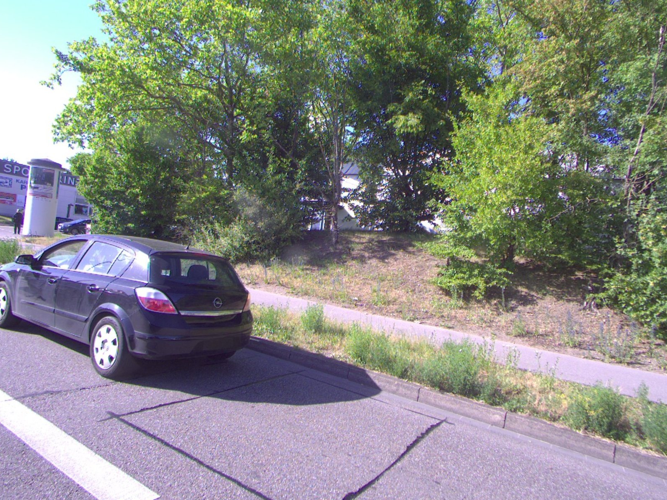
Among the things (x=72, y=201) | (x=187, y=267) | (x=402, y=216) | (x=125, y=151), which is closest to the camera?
(x=187, y=267)

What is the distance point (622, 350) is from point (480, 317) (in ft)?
9.27

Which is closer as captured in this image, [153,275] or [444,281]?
[153,275]

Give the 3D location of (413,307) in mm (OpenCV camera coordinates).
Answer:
(1967, 1375, 10064)

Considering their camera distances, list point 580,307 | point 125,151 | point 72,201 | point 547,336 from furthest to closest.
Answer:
point 72,201 > point 125,151 > point 580,307 > point 547,336

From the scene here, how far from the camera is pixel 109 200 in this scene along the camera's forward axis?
18082 millimetres

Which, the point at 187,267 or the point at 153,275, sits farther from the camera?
the point at 187,267

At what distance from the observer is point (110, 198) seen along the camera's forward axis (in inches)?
711

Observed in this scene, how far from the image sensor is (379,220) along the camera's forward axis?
633 inches

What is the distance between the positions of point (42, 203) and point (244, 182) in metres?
13.6

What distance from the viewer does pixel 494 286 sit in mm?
10862

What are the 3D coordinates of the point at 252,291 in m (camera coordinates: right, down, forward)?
(-1.01, 0.49, 5.15)

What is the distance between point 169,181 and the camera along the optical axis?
18.3 metres

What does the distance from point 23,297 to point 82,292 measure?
4.59 feet

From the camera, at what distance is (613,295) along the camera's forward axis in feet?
28.7

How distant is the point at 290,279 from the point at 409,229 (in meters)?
6.18

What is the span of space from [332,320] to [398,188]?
32.4 feet

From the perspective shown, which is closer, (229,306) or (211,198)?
(229,306)

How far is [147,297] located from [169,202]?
15148mm

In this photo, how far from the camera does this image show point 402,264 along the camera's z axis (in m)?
13.1

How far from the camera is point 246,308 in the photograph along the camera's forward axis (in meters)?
4.82

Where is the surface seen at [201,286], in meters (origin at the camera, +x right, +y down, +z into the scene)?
(-1.44, 0.38, 4.51)

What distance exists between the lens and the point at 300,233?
15587 millimetres
